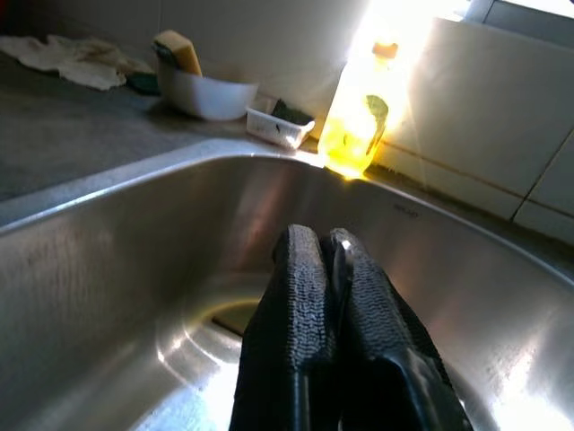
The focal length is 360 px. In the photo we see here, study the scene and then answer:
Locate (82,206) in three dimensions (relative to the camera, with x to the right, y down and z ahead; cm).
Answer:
(-13.6, -0.3, 24.3)

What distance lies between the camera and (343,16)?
0.434 meters

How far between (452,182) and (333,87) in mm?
191

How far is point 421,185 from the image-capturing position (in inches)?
18.05

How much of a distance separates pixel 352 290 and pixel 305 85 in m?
0.448

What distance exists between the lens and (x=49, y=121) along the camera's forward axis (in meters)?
0.336

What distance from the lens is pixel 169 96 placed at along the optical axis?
1.448 ft

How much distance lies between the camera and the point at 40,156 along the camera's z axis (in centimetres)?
27.8

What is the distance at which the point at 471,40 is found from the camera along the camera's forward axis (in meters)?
0.392

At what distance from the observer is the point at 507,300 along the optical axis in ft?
1.241

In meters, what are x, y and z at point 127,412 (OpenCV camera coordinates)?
(-0.136, 0.173, 0.312)

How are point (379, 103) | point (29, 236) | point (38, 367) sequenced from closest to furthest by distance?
point (29, 236) → point (38, 367) → point (379, 103)

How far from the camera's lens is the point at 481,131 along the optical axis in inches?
16.41

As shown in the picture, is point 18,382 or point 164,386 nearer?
point 18,382

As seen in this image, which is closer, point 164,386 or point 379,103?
point 164,386

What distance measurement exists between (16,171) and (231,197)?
0.196 m

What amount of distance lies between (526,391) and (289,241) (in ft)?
1.273
